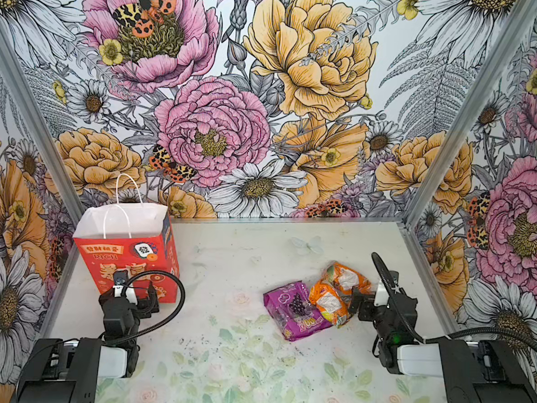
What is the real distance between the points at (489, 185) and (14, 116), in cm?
125.5
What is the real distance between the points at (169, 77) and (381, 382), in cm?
95.8
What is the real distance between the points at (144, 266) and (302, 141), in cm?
59.6
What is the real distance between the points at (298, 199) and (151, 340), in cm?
67.8
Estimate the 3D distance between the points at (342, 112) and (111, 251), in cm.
73.1
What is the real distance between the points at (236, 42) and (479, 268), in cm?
87.3
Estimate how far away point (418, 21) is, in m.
0.805
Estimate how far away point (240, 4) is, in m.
0.786
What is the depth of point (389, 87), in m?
0.919
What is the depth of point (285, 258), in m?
1.136
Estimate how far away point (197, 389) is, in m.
0.867
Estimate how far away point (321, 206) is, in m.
1.241
